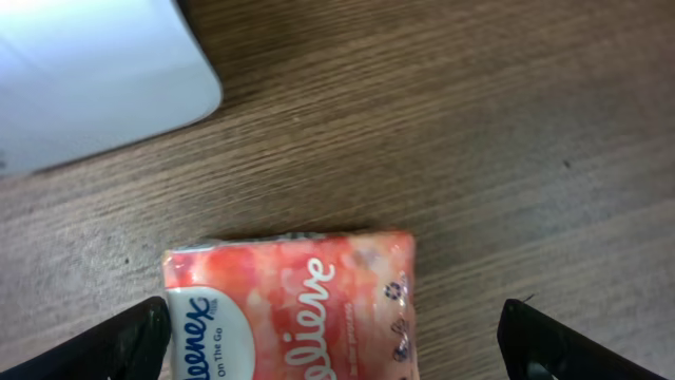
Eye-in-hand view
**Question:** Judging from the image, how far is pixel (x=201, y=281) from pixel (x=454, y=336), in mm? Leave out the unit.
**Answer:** 93

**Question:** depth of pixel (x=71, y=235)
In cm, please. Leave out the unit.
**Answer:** 12.3

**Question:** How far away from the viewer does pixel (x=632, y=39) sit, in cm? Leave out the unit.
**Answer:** 13.7

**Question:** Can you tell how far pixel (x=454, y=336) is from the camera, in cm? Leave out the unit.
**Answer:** 12.7

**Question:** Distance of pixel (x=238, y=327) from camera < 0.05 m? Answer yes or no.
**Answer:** no

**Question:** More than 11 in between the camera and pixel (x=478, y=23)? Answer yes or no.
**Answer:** no

